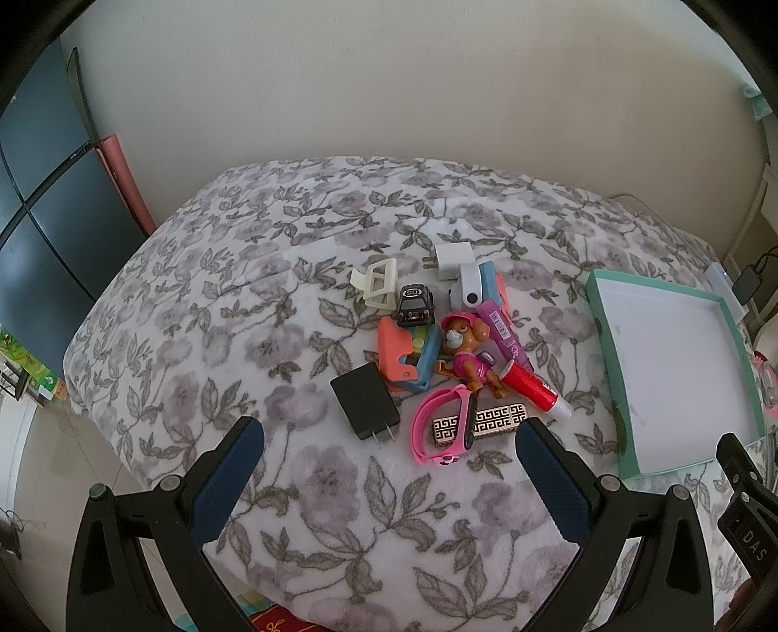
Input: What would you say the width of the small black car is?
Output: roughly 31mm
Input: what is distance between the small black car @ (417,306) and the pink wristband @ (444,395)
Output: roughly 80mm
